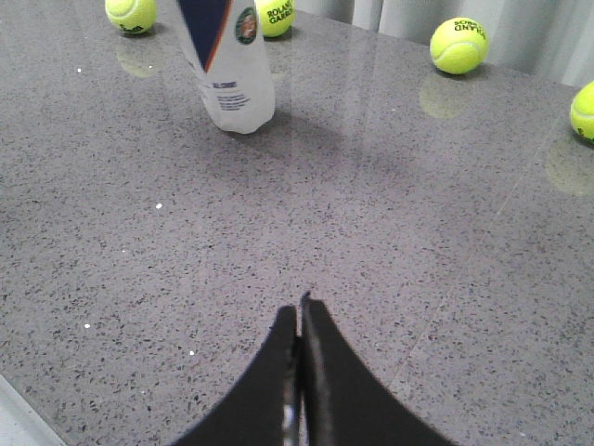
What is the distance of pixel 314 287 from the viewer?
327 mm

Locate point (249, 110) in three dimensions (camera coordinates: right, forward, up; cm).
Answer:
(-4.5, 45.5, 10.1)

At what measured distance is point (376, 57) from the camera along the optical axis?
0.628 metres

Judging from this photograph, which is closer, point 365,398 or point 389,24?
point 365,398

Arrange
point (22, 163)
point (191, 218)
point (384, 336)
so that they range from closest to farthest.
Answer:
point (384, 336), point (191, 218), point (22, 163)

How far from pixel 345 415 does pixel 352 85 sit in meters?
0.531

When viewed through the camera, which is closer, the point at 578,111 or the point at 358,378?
the point at 358,378

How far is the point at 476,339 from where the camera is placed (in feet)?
0.983

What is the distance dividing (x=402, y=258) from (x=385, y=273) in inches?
0.84

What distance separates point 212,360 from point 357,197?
0.628ft

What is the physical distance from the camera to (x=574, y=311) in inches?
12.57

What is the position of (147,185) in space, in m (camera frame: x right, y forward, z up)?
(-0.130, 0.407, 0.024)

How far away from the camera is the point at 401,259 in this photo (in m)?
0.350

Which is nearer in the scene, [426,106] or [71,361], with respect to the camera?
[71,361]

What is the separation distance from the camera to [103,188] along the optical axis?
0.402 m

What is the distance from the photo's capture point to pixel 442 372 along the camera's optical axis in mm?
282

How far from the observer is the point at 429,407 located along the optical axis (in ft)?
0.871

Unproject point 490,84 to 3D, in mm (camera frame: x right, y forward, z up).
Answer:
(246, 576, 160)

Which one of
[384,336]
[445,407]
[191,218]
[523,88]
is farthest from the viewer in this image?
[523,88]

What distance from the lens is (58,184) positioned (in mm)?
403

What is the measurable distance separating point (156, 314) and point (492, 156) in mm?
349

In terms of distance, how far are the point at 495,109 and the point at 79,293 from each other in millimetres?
468

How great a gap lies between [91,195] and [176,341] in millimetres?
172
